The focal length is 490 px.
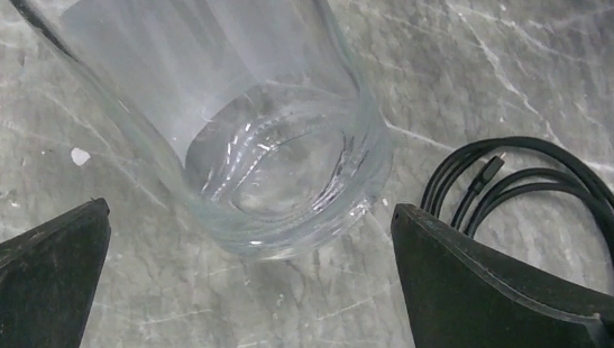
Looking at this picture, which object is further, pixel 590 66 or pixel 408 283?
pixel 590 66

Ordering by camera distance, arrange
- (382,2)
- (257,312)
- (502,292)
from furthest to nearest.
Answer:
(382,2) → (257,312) → (502,292)

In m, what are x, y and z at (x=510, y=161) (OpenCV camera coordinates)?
(0.135, -0.009, 0.338)

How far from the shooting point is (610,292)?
345 mm

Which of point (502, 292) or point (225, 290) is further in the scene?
point (225, 290)

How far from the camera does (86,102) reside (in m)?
0.265

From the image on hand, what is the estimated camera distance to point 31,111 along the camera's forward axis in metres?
0.256

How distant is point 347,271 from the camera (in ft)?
0.964

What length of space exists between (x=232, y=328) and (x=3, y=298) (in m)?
0.192

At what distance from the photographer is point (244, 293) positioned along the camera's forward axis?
27.4 cm

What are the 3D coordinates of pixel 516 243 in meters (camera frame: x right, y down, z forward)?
(0.135, 0.044, 0.330)

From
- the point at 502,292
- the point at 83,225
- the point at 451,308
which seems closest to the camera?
the point at 502,292

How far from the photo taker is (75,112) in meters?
0.263

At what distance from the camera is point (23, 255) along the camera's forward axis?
3.78 inches

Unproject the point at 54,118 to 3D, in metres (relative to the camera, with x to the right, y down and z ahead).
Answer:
(-0.141, -0.031, 0.259)

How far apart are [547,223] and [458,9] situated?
15.9 cm

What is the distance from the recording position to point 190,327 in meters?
0.263

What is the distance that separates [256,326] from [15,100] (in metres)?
0.183

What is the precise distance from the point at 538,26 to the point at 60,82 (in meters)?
0.331

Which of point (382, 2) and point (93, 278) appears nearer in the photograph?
point (93, 278)

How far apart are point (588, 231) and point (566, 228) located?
18 mm

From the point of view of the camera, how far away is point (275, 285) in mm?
280

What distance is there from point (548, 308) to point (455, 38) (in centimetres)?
30.0
